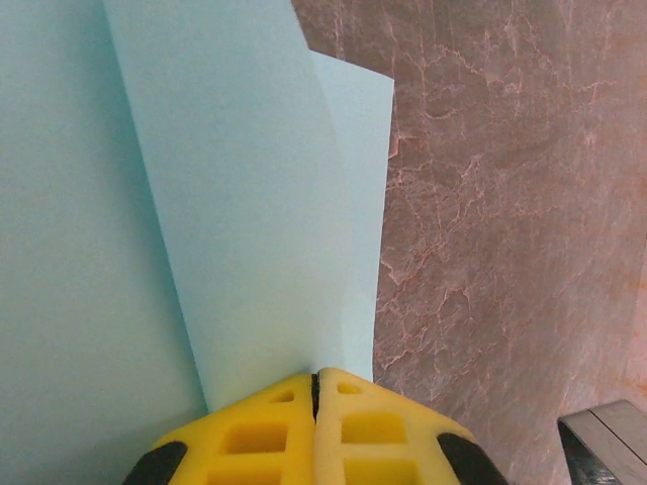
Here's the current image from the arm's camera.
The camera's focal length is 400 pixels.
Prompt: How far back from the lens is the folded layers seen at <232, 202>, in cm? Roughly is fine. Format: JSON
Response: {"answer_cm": 7}

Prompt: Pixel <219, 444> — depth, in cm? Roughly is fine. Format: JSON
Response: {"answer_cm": 6}

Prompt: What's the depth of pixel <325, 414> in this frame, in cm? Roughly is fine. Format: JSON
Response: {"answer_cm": 7}

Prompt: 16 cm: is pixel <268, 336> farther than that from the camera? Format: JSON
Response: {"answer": false}

